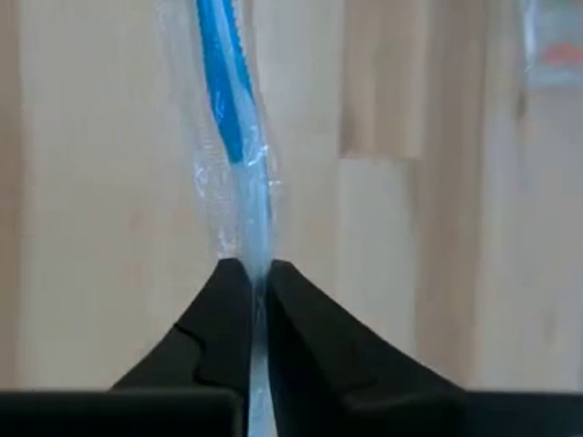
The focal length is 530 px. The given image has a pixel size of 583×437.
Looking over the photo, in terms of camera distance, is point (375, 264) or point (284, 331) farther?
point (375, 264)

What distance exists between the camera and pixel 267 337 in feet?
0.30

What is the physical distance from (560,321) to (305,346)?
28.5cm

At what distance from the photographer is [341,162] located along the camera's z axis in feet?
0.82

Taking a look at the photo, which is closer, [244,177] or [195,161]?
[244,177]

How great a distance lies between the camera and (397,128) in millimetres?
260

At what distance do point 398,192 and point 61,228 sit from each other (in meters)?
0.16

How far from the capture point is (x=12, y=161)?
192mm

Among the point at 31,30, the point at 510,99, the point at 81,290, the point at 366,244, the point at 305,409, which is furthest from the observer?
the point at 510,99

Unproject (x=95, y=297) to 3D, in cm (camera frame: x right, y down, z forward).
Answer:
(-8.1, 3.3, 21.2)

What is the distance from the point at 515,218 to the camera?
29.5cm

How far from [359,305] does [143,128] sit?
0.13m

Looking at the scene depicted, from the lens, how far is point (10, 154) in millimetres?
191

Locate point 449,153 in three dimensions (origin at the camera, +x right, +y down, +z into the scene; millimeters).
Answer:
(76, -32, 274)

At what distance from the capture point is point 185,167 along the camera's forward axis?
0.22 m

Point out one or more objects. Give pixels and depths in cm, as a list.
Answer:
- blue toothbrush [253,246]: 10.1 cm

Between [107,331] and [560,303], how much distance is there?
24.1cm

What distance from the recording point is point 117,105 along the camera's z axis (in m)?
0.21
